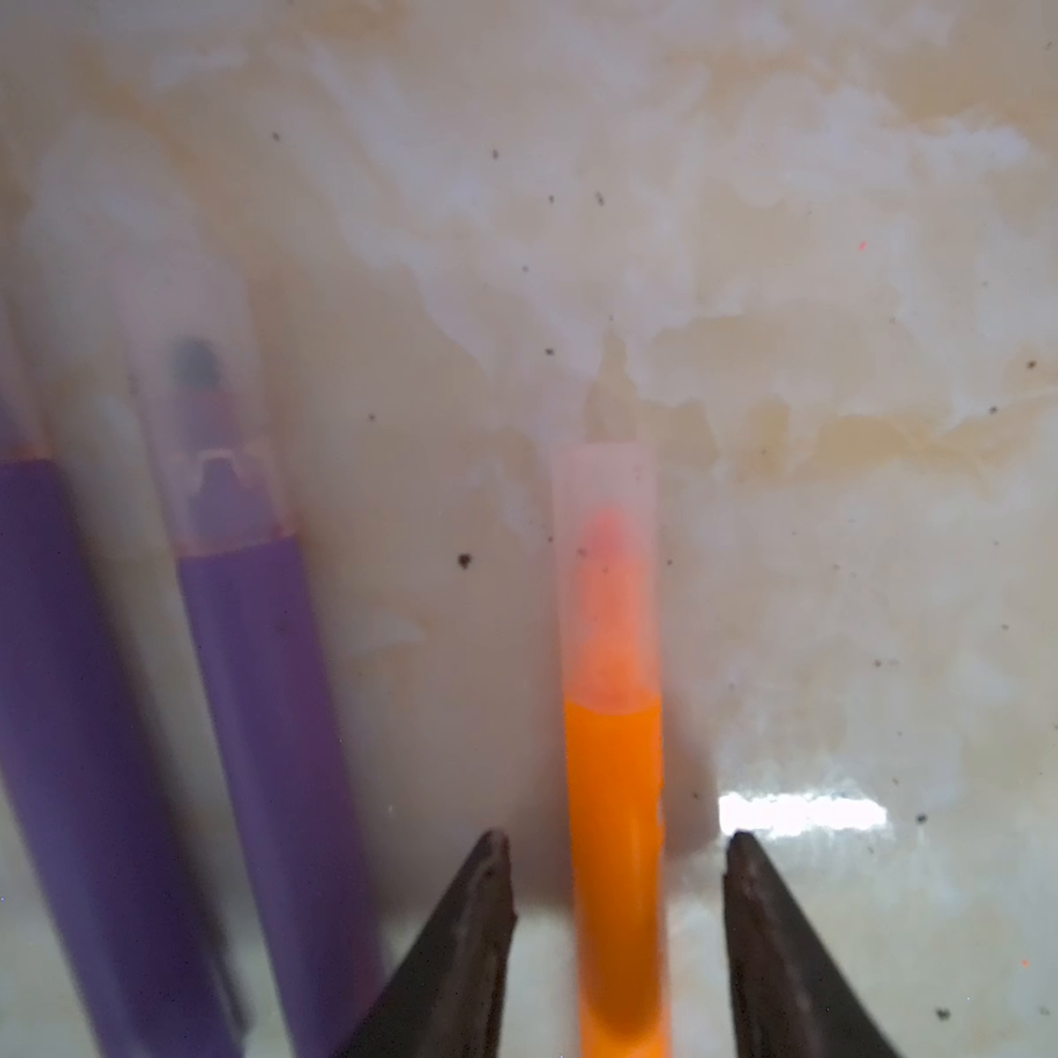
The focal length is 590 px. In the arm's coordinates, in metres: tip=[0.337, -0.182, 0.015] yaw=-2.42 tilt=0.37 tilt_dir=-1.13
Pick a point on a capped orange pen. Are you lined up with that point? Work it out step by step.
Capped orange pen: pixel (614, 778)
Spot straight below the gripper: (608, 871)
Gap right in the picture ≈ 0.000 m
Gap up in the picture ≈ 0.017 m
Picture right, in the arm's axes = (cos(yaw), sin(yaw)) = (cos(-2.42), sin(-2.42)) = (-0.751, -0.661)
Picture up, in the arm's axes = (-sin(yaw), cos(yaw)) = (0.661, -0.751)
Move = gap right * picture right + gap up * picture up = 0.000 * (-0.751, -0.661) + 0.017 * (0.661, -0.751) = (0.011, -0.013) m
New position = tip + move = (0.337, -0.182) + (0.011, -0.013) = (0.348, -0.195) m
Distance to move = sqrt(0.011^2 + (-0.013)^2) = 0.017 m
Lined up (within 0.02 m)? 0.017 < 0.02, so yes
